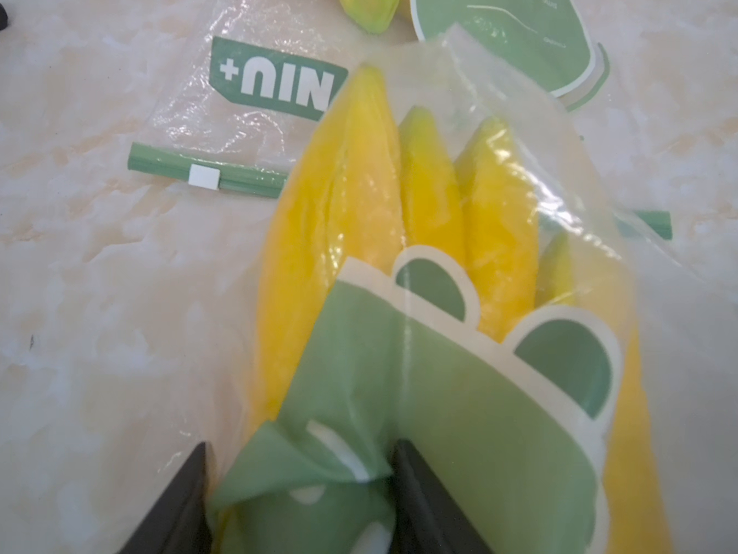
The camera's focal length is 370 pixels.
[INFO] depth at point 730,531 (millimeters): 172
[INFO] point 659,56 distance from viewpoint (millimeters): 242
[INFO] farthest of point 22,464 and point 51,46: point 51,46
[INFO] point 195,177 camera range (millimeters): 165
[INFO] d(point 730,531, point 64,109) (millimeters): 348
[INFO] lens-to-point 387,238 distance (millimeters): 101
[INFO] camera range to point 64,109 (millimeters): 172
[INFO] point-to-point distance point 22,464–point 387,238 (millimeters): 165
